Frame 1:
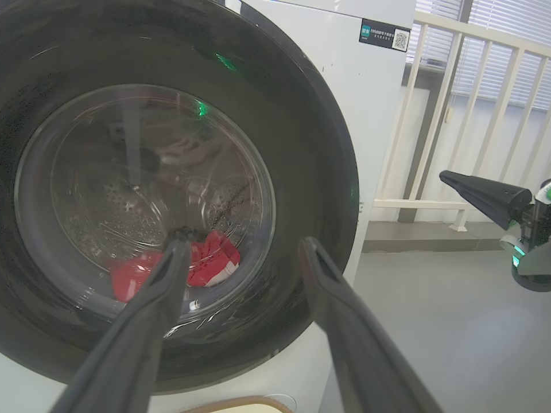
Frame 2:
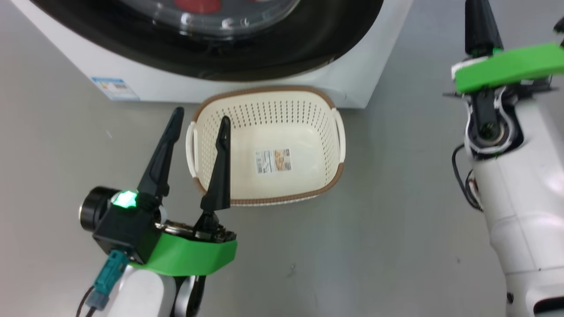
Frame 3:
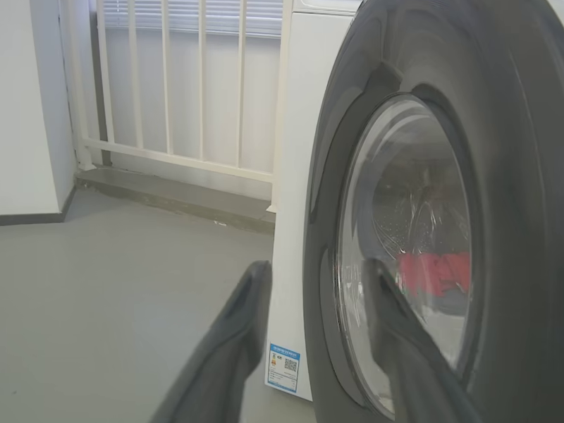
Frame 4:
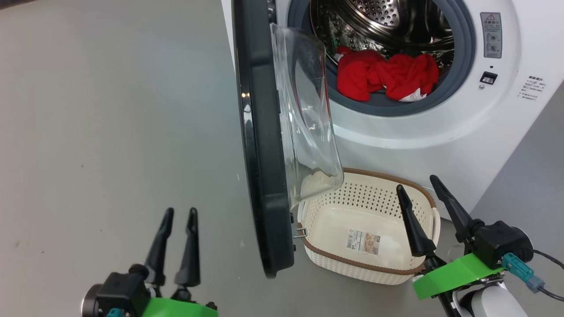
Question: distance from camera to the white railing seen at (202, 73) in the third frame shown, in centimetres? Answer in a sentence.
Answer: In camera coordinates, the white railing seen at (202, 73) in the third frame shown has a depth of 131.7 cm.

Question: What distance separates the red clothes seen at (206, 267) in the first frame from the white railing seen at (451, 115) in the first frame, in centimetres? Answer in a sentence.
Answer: Measured point to point, the red clothes seen at (206, 267) in the first frame and the white railing seen at (451, 115) in the first frame are 133.0 cm apart.

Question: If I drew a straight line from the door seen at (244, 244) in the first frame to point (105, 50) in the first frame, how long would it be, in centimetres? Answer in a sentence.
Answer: Measured in 3D, the distance from the door seen at (244, 244) in the first frame to point (105, 50) in the first frame is 27.7 cm.

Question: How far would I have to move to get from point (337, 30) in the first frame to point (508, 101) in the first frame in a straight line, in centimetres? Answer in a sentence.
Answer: The distance from point (337, 30) in the first frame to point (508, 101) in the first frame is 141.0 cm.

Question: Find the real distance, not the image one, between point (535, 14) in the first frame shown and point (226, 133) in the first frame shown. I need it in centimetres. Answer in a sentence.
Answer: The 3D distance between point (535, 14) in the first frame shown and point (226, 133) in the first frame shown comes to 172.1 cm.

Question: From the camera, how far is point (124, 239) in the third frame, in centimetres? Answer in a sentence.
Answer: The depth of point (124, 239) in the third frame is 137.5 cm.

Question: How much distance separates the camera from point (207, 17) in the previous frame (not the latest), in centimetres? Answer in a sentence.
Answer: The camera depth at point (207, 17) in the previous frame (not the latest) is 122.3 cm.

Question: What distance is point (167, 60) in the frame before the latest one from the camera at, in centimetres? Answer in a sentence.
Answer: Along the camera's viewing axis, point (167, 60) in the frame before the latest one is 135.9 cm out.

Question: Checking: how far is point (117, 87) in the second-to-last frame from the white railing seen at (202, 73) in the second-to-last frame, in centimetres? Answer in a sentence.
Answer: Measured in 3D, the distance from point (117, 87) in the second-to-last frame to the white railing seen at (202, 73) in the second-to-last frame is 43.5 cm.

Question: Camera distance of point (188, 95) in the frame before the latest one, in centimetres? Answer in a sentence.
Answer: Seen from the camera, point (188, 95) in the frame before the latest one lies at a depth of 140.5 cm.

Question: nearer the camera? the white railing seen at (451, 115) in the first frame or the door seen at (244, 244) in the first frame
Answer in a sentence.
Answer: Of the white railing seen at (451, 115) in the first frame and the door seen at (244, 244) in the first frame, the lower depth value goes to the door.

